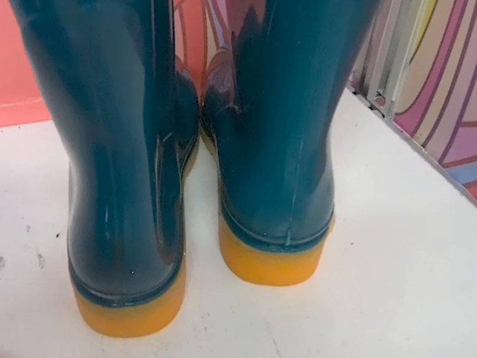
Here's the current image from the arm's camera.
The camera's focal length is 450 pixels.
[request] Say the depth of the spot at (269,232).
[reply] I'd estimate 222 mm.
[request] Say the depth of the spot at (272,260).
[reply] I'd estimate 232 mm.
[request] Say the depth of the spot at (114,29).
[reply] I'd estimate 125 mm.
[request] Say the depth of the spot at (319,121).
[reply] I'd estimate 191 mm.
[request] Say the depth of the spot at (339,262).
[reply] I'd estimate 264 mm.
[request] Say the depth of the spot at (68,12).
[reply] I'd estimate 116 mm.
